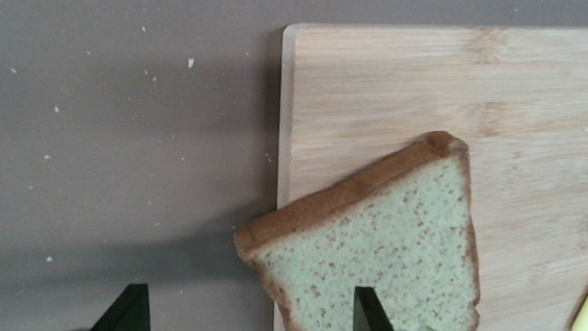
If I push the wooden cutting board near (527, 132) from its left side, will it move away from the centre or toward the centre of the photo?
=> Away from the centre.
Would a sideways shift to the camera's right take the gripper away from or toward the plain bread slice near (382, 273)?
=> Toward.
